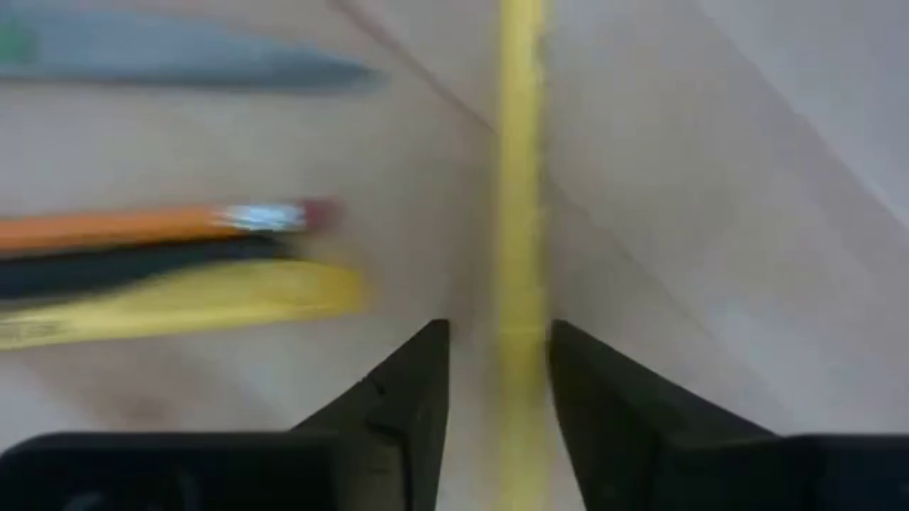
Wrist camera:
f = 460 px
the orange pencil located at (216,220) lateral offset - left 6.3 cm
